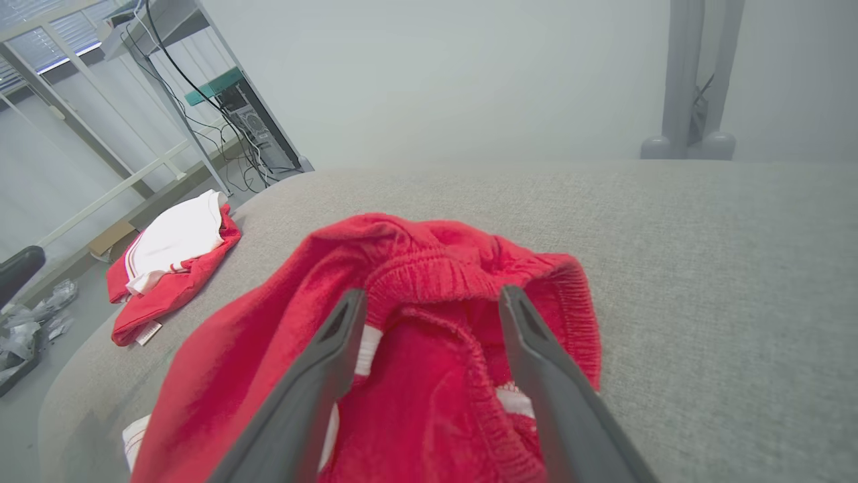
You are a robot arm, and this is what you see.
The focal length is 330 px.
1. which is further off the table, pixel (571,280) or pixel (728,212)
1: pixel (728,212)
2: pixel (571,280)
2
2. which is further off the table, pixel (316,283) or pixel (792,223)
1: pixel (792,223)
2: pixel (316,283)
2
